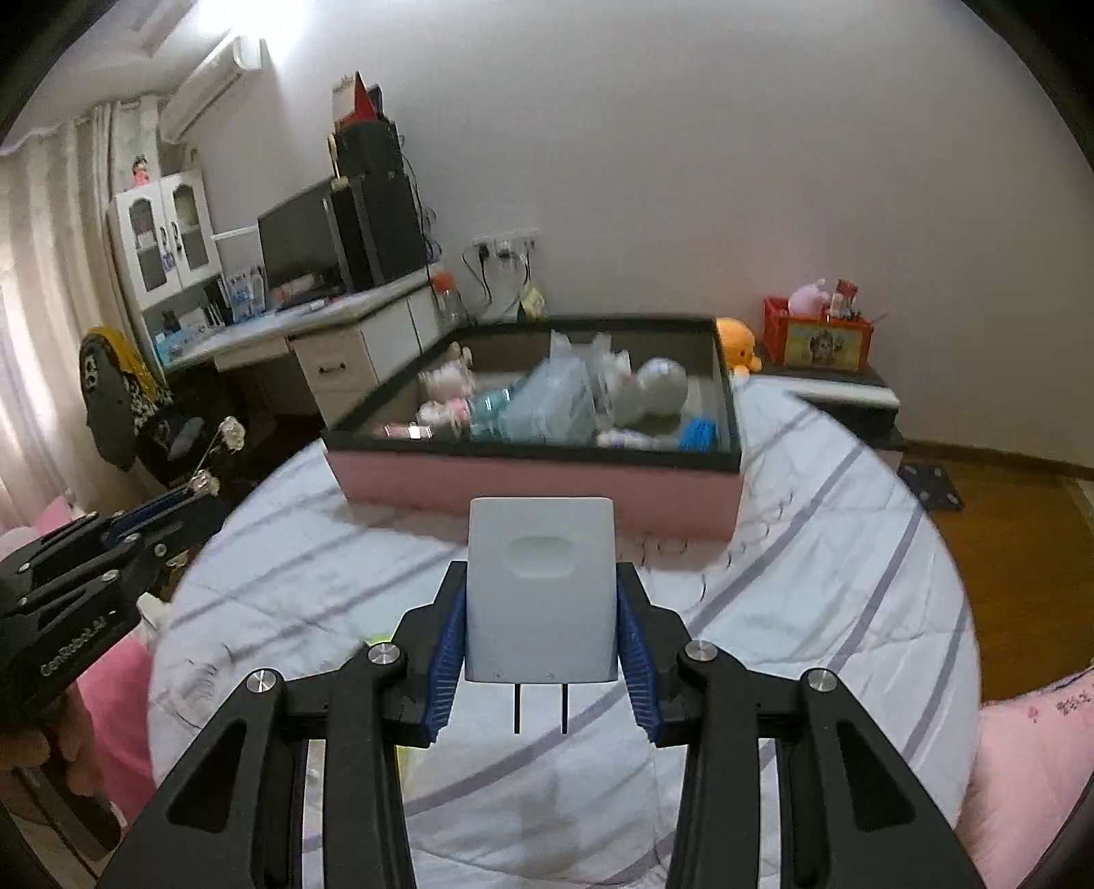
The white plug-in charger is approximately 37 millimeters in width.
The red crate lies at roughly 961 millimeters from the camera.
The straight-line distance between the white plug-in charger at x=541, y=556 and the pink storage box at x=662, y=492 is 127 millimeters.
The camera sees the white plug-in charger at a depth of 104 millimeters.
